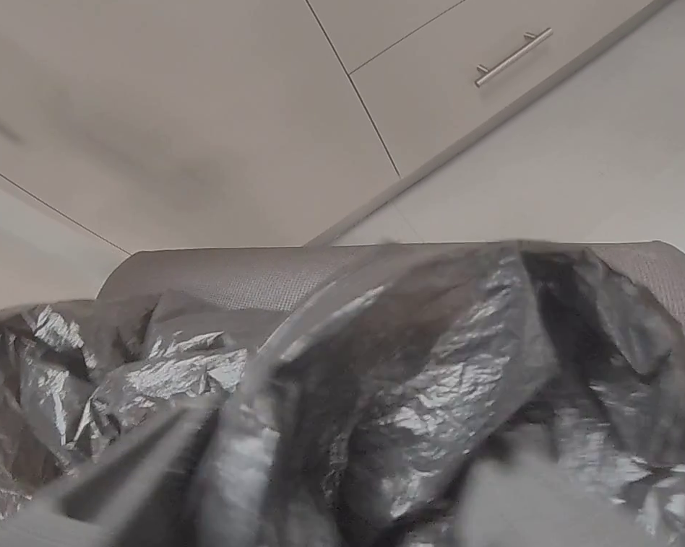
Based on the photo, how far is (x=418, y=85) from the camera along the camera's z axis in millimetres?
461

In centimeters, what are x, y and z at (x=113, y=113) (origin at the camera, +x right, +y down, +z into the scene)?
(-23.3, -15.7, 31.1)

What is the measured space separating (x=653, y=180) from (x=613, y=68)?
0.943ft

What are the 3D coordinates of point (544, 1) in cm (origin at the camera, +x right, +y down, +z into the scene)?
(31.3, -39.1, 42.3)

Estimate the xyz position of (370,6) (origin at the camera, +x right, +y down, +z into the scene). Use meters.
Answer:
(0.035, -0.289, 0.341)

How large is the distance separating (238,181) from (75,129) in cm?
21.0

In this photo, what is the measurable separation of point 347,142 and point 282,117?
0.367 ft

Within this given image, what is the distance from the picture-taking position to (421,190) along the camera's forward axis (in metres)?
0.692

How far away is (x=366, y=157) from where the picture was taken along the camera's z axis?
1.742 feet

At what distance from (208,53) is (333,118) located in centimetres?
18.5

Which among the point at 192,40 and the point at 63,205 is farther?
the point at 63,205

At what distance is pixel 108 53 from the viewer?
26.2cm

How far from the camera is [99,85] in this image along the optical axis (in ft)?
0.924

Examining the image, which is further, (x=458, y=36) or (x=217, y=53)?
(x=458, y=36)

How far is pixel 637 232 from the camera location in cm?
51.0

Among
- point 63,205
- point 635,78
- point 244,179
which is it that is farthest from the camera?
point 635,78

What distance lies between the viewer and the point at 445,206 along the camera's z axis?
662 millimetres

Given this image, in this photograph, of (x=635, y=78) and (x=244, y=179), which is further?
(x=635, y=78)

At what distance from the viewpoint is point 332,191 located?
0.557 metres

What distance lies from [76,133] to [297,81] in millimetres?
250

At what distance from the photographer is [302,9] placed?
0.314 meters

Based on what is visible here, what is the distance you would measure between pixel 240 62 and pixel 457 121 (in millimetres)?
370

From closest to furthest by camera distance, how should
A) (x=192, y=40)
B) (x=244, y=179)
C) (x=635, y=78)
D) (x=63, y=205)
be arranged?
(x=192, y=40) < (x=63, y=205) < (x=244, y=179) < (x=635, y=78)
